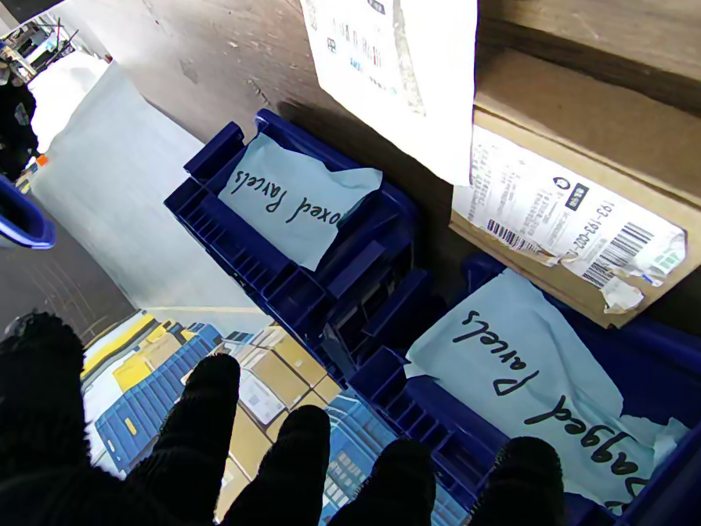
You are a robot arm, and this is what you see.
> I'd like the distance from the camera to point (583, 265).
about 22.2 centimetres
> I'd like the distance from the camera to point (258, 21).
about 32.3 centimetres
> I'd like the distance from the camera to point (489, 362).
about 28.5 centimetres
